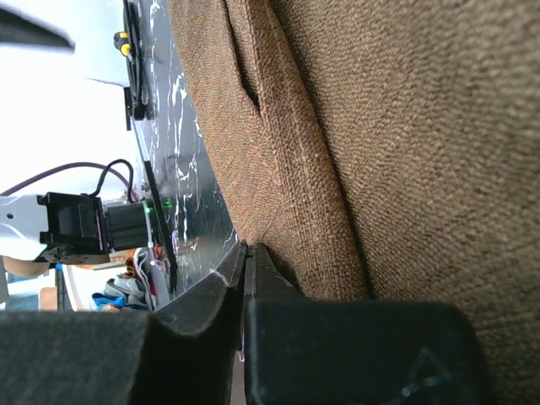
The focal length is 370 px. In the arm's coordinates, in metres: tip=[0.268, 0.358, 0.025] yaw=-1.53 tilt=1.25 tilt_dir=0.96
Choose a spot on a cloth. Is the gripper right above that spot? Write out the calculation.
Cloth: pixel (410, 121)
Where the gripper would land: (265, 246)
Offset right in the image: about 0.077 m
Offset up in the image: about 0.053 m
Image right, in the arm's axes = (cos(yaw), sin(yaw)) = (cos(-1.53), sin(-1.53)) = (0.041, -0.999)
Image up, in the arm's axes = (-sin(yaw), cos(yaw)) = (0.999, 0.041)
Move = offset right * image right + offset up * image up = 0.077 * (0.041, -0.999) + 0.053 * (0.999, 0.041) = (0.056, -0.075) m
Target = tip + move = (0.268, 0.358) + (0.056, -0.075) = (0.324, 0.283) m
Distance to move = sqrt(0.056^2 + (-0.075)^2) = 0.094 m
Lined up (within 0.02 m)? 0.094 >= 0.02, so no
